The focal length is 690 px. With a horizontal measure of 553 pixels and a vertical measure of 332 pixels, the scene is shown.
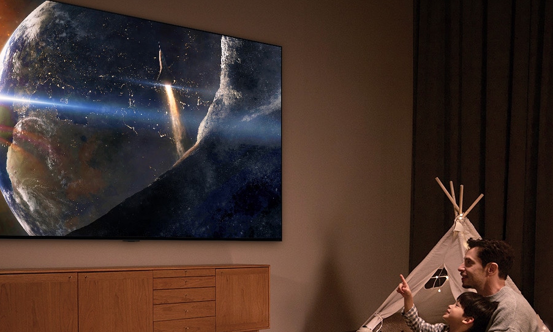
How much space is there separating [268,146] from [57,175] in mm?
1710

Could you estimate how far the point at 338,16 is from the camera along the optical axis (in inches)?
227

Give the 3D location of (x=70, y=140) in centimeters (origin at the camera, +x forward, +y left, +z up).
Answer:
(393, 120, 15)

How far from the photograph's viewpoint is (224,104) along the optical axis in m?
4.79

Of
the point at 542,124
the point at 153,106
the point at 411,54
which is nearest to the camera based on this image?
the point at 153,106

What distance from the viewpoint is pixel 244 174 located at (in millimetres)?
4887

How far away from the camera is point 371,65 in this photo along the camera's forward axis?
602cm

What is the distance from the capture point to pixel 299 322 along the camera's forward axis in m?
5.26

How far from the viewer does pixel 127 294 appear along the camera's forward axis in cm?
378

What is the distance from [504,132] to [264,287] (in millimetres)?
2440

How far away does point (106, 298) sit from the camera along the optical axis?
369 centimetres

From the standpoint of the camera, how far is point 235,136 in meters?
4.85

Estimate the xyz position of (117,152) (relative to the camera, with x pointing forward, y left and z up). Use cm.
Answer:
(415, 97, 8)

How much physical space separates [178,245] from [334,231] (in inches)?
62.0

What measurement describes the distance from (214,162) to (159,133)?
1.61 feet

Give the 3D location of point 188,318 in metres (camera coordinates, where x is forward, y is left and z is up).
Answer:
(4.10, 0.53, -0.92)

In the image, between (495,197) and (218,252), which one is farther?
(495,197)

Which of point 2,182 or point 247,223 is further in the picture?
point 247,223

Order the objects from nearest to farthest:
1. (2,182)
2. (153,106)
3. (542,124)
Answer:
1. (2,182)
2. (153,106)
3. (542,124)

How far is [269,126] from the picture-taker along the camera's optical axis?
509 centimetres

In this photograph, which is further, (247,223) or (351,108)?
(351,108)

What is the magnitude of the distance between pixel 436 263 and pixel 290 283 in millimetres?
1121

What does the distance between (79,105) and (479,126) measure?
3384 mm
